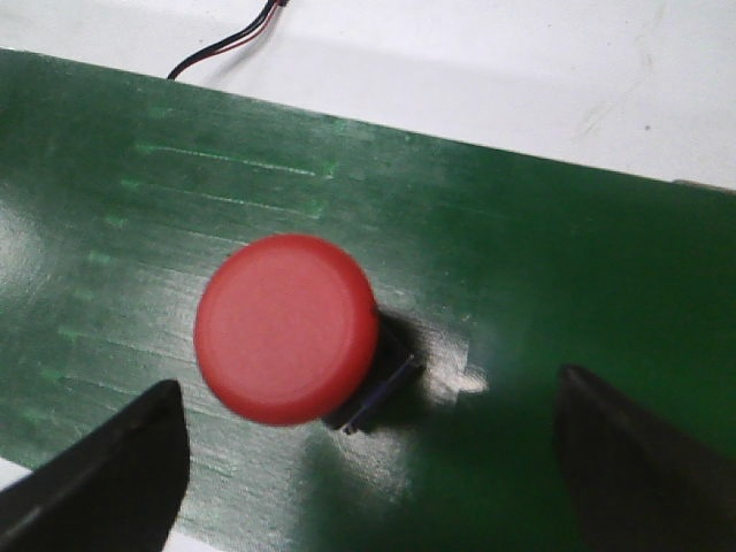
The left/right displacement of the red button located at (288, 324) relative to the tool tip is 0.02 m left.
